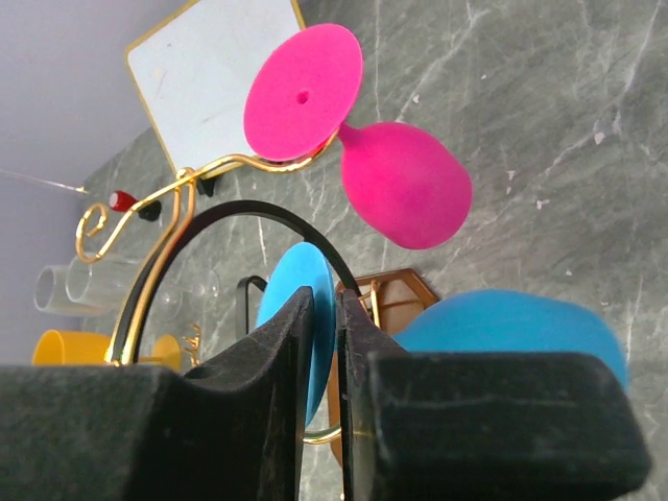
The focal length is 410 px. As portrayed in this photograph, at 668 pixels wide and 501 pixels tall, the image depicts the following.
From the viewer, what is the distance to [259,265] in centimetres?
55.9

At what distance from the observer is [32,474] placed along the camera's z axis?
0.033m

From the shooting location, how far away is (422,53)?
1.567ft

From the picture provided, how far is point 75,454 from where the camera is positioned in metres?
0.034

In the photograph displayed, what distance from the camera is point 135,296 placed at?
0.213 metres

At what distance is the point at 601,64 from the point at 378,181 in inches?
10.58

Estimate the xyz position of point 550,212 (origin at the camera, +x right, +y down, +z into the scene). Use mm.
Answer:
(189, -32, 370)

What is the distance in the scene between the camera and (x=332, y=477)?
44.1 centimetres

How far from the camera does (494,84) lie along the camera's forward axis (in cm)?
42.2

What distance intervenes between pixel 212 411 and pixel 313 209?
0.484 m

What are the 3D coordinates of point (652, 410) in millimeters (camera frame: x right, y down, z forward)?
(234, 123, 305)

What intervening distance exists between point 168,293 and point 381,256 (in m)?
0.387

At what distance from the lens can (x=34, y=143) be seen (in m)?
0.768

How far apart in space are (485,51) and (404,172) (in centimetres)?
26.4

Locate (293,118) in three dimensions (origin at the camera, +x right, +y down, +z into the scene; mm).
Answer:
(-25, -66, 209)

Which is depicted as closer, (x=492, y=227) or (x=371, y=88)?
(x=492, y=227)

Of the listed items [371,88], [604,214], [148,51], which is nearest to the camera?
[604,214]

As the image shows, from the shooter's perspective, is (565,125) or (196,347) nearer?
(565,125)

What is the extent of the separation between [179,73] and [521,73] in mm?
441

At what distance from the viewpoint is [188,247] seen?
65.3 centimetres

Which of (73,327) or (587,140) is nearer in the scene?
(587,140)

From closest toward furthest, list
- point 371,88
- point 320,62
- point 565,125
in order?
point 320,62
point 565,125
point 371,88

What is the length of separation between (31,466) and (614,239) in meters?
0.397
